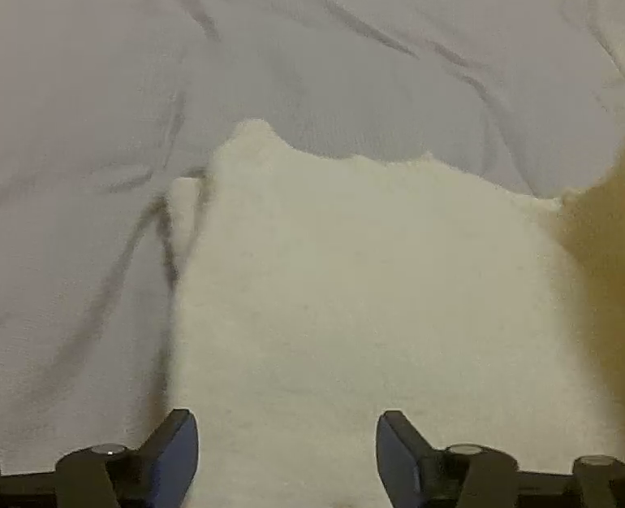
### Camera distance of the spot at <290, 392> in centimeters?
20.4 centimeters

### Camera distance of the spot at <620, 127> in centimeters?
65.2 centimeters

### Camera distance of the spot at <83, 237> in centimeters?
29.1 centimeters

